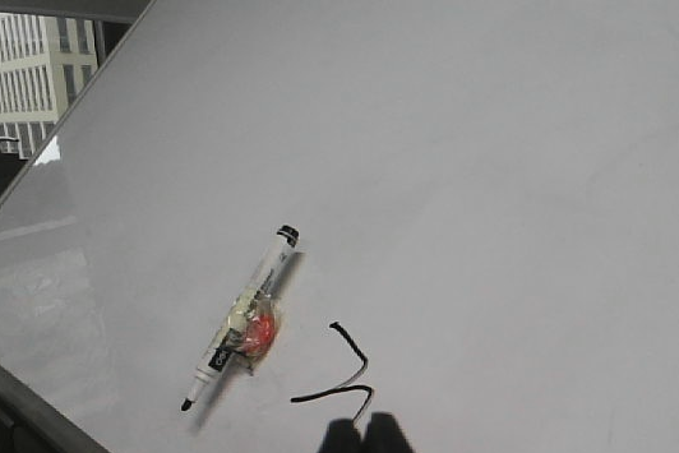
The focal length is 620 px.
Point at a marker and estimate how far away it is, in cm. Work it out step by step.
Pixel: (261, 287)
Edges: (185, 410), (295, 230)
Apparent size = √((295 - 185)² + (410 - 230)²) = 211 px
Actual size ≈ 14.2 cm
Depth = focal length · actual size / apparent size = 620 · 14.2 / 211 = 41.7 cm
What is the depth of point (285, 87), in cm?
57.3
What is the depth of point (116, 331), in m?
0.53
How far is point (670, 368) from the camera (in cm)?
27.1
